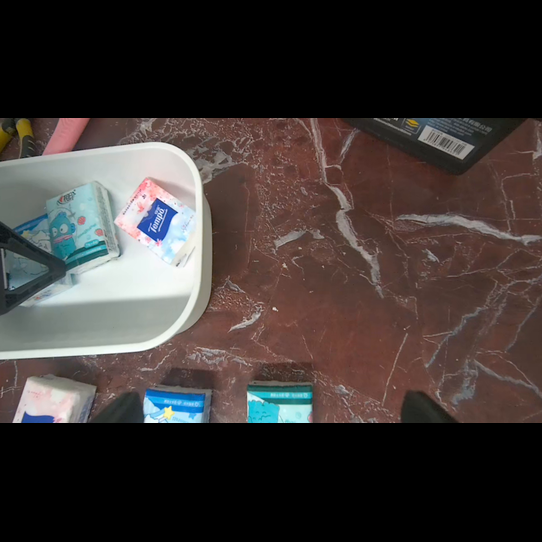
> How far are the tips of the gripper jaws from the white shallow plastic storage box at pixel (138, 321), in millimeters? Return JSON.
{"result_mm": 209}
